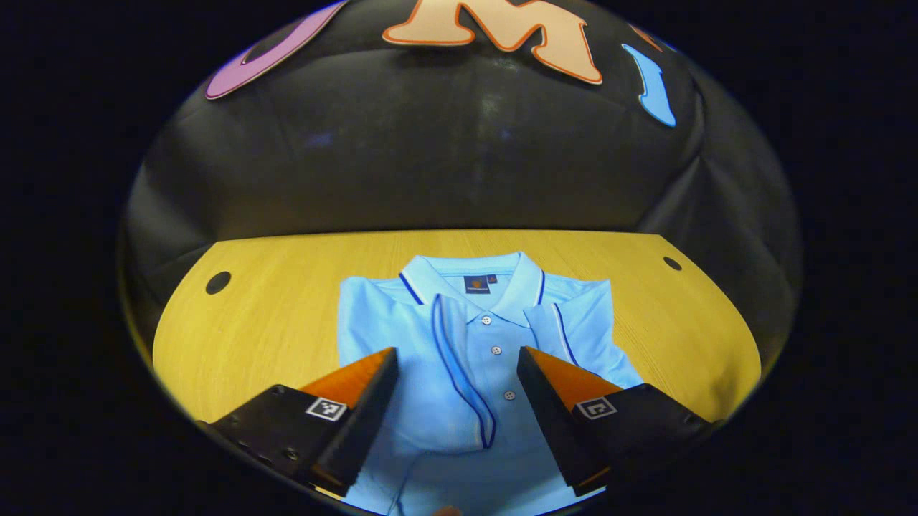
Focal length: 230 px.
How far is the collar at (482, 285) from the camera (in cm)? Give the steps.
Real span ≈ 14.5 cm
Opposite edges: (403, 279), (542, 291)
Span in the image = √((542 − 403)² + (291 − 279)²) = 140 px
Depth = focal length × real span ÷ span in the image = 230 × 14.5 ÷ 140 = 23.8 cm
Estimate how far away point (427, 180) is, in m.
0.28
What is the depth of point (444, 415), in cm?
11.7
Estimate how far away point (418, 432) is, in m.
0.10
